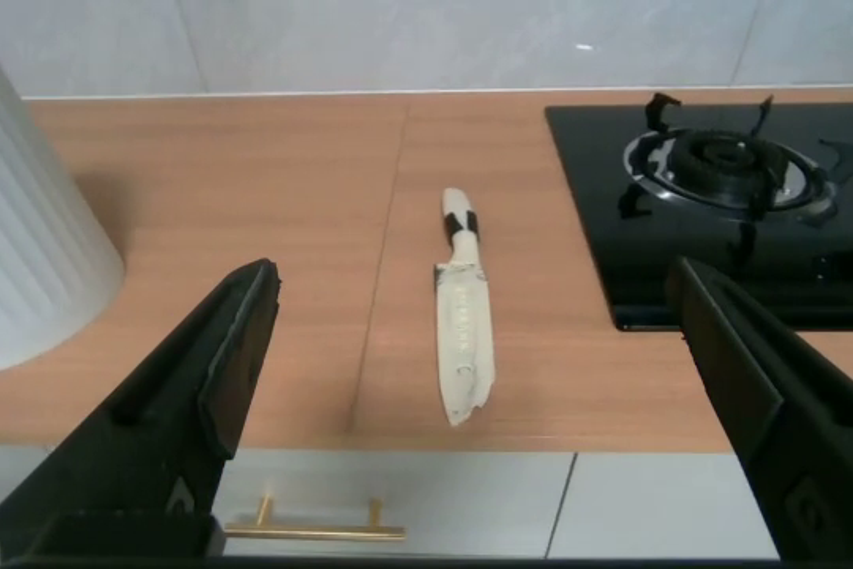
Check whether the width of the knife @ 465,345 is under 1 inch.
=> no
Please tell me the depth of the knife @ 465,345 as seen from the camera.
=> around 37.6 centimetres
